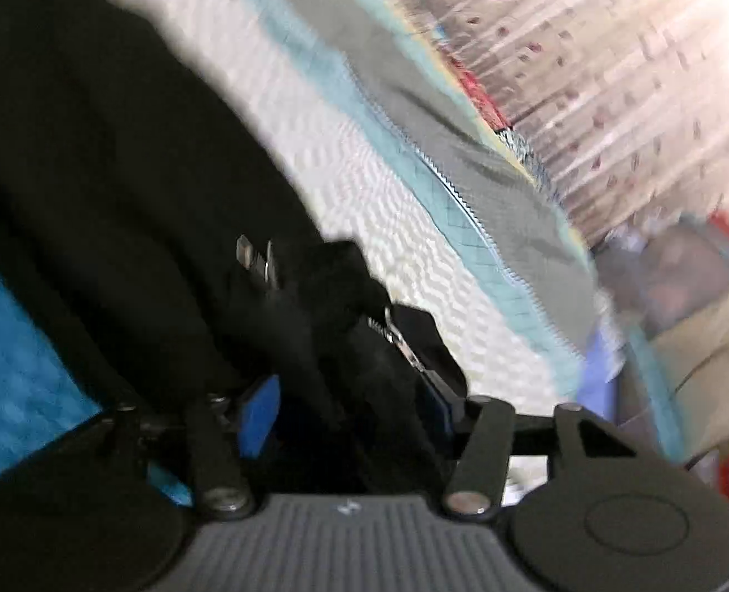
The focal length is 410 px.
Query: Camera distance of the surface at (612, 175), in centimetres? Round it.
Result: The camera is 109 centimetres from the surface at (612, 175).
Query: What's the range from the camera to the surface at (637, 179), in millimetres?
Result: The surface at (637, 179) sits about 1053 millimetres away.
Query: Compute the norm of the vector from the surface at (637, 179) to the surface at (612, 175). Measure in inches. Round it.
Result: Around 4 inches.
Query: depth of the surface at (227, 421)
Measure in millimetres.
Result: 82 millimetres, roughly.
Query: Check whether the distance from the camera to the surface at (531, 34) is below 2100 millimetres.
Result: yep
